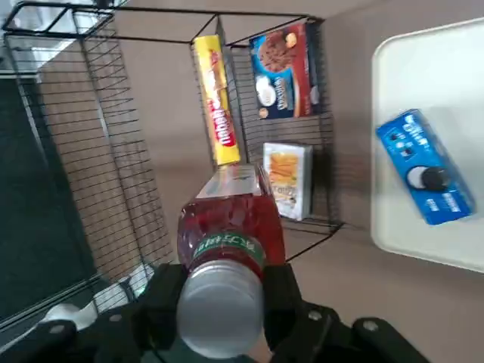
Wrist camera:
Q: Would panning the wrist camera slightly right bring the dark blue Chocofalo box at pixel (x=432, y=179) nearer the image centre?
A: yes
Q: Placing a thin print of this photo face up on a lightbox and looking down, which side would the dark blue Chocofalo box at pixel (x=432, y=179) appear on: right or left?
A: right
